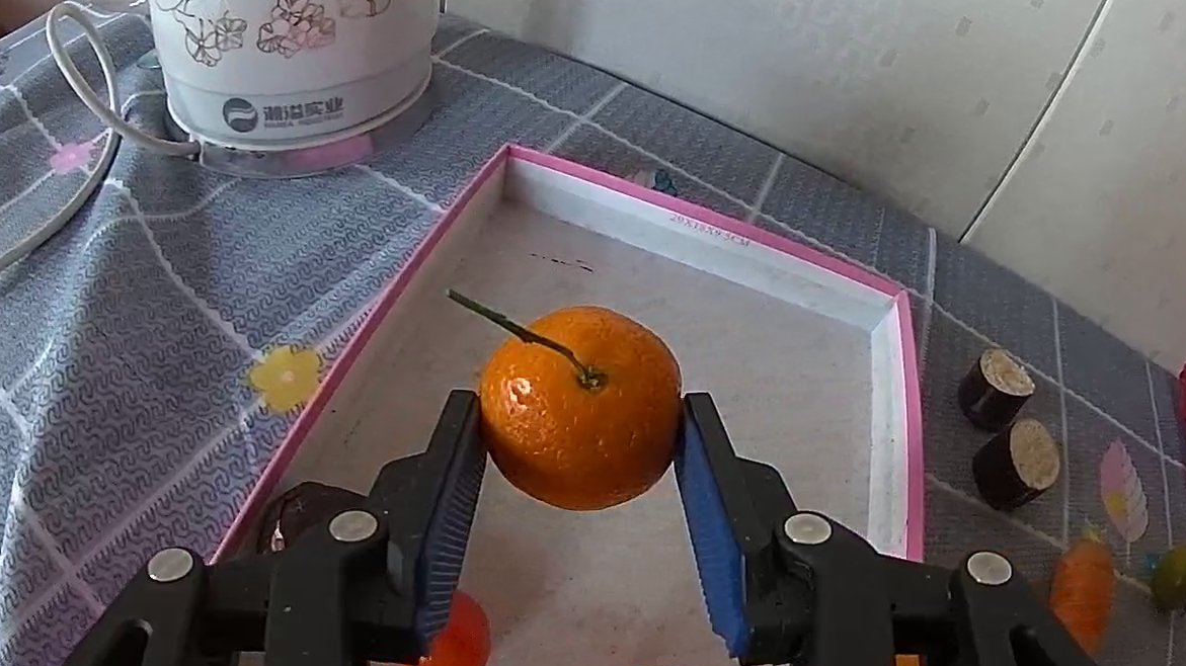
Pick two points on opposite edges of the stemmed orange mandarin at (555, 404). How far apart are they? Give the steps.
Actual size ≈ 3.7 cm
Edge pixels: (481, 397), (680, 418)
Apparent size = √((680 - 481)² + (418 - 397)²) = 200 px
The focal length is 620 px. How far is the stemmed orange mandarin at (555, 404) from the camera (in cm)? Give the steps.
Depth = focal length · actual size / apparent size = 620 · 3.7 / 200 = 11.5 cm
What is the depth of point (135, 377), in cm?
16.6
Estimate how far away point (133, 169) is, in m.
0.23
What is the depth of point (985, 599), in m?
0.06
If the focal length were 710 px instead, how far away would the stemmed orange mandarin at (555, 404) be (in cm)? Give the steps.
Depth = focal length · actual size / apparent size = 710 · 3.7 / 200 = 13.1 cm
